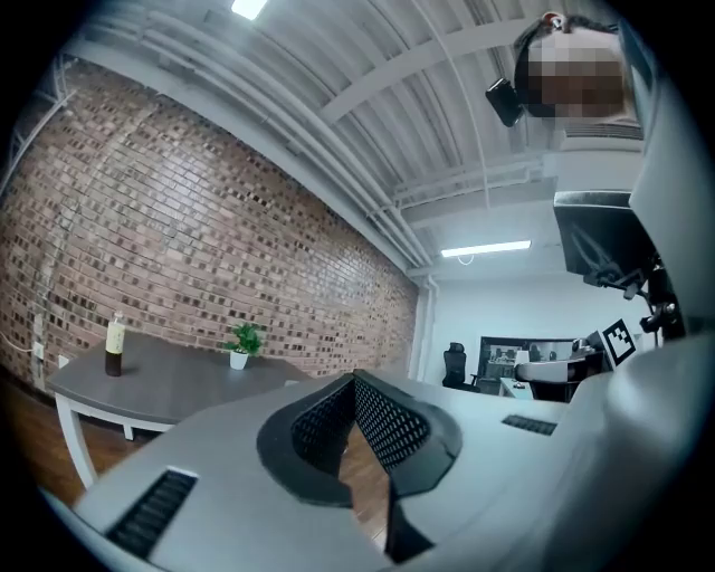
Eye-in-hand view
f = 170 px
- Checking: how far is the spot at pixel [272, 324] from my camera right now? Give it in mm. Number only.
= 1264
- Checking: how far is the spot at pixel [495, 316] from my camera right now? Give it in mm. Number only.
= 2639
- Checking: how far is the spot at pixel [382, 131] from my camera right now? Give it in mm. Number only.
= 1349
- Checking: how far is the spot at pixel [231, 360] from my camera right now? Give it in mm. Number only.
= 783
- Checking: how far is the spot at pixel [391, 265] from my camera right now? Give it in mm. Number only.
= 2810
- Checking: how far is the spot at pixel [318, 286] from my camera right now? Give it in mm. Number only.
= 1648
